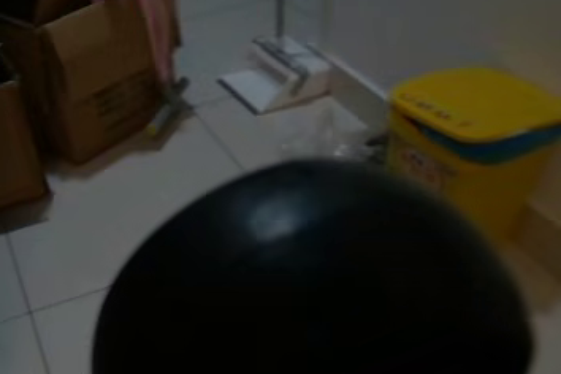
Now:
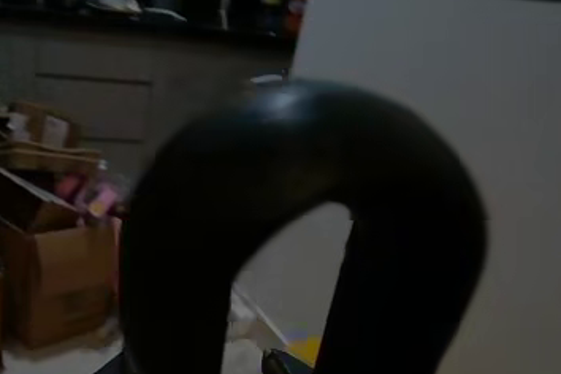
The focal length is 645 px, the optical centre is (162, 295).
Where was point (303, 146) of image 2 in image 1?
on the gripper
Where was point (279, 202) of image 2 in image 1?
on the gripper
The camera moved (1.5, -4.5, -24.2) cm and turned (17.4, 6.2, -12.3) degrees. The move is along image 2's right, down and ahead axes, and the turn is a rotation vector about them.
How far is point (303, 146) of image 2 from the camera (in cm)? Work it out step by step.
Match in image 1: it moves with the camera, so can't triangulate
Estimated depth ≈ 6.0 cm
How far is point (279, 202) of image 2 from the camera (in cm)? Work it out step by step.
Match in image 1: it moves with the camera, so can't triangulate
Estimated depth ≈ 6.1 cm
